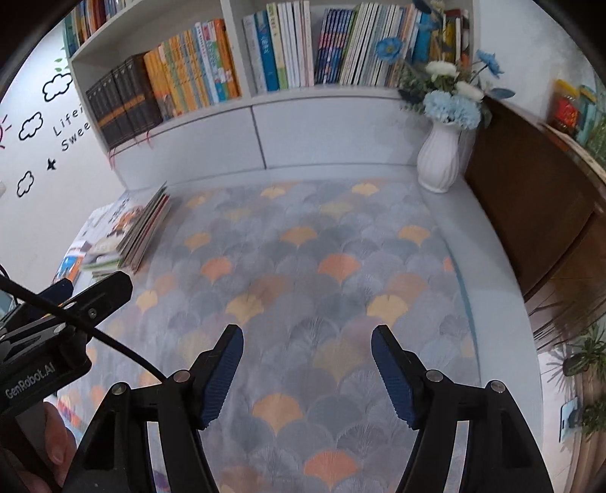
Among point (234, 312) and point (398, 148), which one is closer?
point (234, 312)

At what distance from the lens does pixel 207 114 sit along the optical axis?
1.366ft

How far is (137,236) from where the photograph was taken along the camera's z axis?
0.38 metres

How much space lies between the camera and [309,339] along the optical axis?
278mm

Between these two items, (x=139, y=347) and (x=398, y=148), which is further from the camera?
(x=398, y=148)

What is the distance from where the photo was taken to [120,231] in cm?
36.2

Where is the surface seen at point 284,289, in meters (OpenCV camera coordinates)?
(-0.027, 0.032, 0.322)

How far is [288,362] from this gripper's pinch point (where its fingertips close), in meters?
0.16

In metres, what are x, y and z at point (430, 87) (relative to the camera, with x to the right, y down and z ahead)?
(0.222, -0.318, 0.276)

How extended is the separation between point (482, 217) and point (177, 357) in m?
0.58

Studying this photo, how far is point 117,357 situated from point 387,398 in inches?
16.05

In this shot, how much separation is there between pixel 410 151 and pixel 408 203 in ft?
0.60

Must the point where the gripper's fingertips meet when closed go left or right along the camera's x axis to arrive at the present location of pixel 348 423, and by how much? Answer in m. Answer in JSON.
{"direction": "right", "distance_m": 0.048}

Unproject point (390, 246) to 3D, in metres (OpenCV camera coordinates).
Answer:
(0.133, -0.032, 0.342)

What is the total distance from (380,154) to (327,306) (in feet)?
1.30

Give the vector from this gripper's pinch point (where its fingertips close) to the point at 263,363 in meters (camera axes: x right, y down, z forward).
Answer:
(-0.050, 0.081, 0.135)

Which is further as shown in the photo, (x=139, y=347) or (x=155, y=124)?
(x=155, y=124)

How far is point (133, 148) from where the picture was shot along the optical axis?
457 millimetres

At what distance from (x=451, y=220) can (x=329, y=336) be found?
0.30m

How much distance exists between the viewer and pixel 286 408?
9.08 inches

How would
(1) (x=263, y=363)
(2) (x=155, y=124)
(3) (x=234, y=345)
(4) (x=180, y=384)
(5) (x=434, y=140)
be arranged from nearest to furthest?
(4) (x=180, y=384)
(3) (x=234, y=345)
(1) (x=263, y=363)
(5) (x=434, y=140)
(2) (x=155, y=124)

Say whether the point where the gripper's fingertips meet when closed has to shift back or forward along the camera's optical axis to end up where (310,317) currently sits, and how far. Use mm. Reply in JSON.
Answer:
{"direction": "forward", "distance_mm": 165}

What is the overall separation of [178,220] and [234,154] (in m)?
0.21

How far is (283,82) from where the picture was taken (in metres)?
0.39

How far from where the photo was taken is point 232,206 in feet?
1.47

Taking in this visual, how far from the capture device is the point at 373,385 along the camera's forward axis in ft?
0.78

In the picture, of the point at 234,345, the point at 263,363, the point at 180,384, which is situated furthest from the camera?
the point at 263,363
